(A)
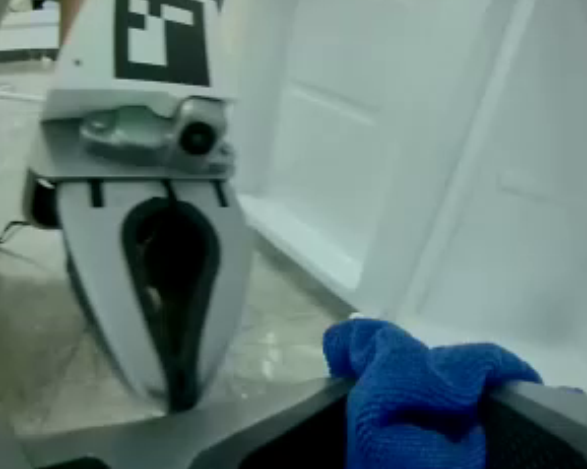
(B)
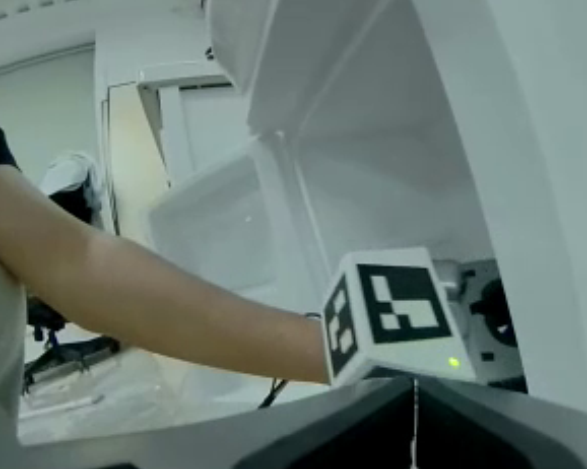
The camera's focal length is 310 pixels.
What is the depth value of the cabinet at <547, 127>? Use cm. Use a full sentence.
In this image, the depth of the cabinet at <547, 127> is roughly 7.6cm.
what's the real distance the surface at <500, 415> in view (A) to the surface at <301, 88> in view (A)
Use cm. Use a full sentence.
The estimated distance from the surface at <301, 88> in view (A) to the surface at <500, 415> in view (A) is 34.6cm.
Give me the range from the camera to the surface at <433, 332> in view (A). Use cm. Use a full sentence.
From where the picture was taken, the surface at <433, 332> in view (A) is about 24.6cm away.
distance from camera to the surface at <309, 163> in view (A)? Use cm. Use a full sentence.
The surface at <309, 163> in view (A) has a depth from the camera of 34.2cm.
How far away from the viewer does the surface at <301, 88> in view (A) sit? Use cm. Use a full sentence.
Relative to the camera, the surface at <301, 88> in view (A) sits at a depth of 33.1cm.
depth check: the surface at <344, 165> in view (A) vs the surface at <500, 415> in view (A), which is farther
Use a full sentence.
Given the surface at <344, 165> in view (A) and the surface at <500, 415> in view (A), the farther one from the lens is the surface at <344, 165> in view (A).
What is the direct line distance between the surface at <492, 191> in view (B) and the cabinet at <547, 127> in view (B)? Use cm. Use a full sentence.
The distance of the surface at <492, 191> in view (B) from the cabinet at <547, 127> in view (B) is about 3.5cm.
